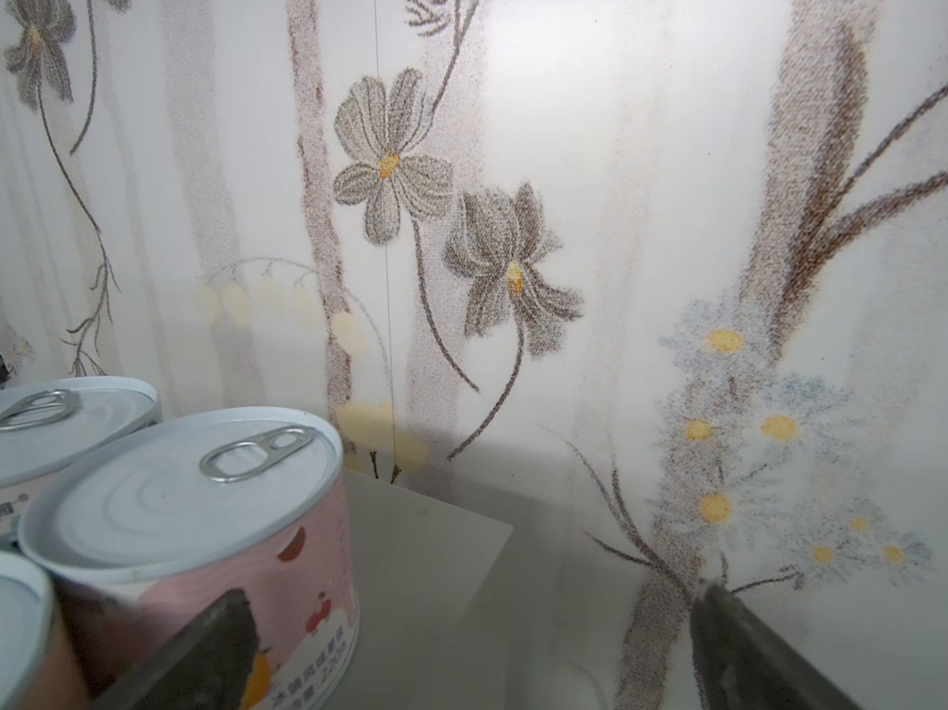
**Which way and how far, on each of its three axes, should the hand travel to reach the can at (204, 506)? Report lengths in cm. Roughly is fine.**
left: 7; up: 1; forward: 2

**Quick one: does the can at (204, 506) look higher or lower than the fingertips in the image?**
higher

